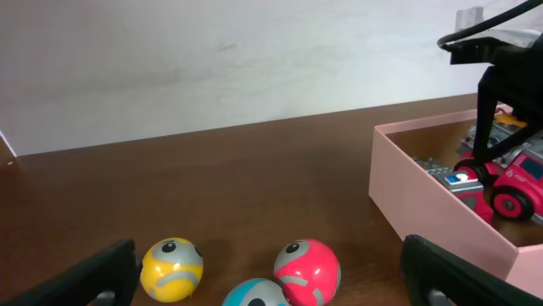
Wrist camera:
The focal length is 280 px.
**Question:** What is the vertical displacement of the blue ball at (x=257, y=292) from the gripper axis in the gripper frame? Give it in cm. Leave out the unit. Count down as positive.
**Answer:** +11.0

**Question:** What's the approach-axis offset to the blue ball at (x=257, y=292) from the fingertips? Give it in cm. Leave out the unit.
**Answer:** 6.7

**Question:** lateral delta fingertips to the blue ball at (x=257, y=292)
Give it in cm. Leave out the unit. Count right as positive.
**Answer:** -1.1

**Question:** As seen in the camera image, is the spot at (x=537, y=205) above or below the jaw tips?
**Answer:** above

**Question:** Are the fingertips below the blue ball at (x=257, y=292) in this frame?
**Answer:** no

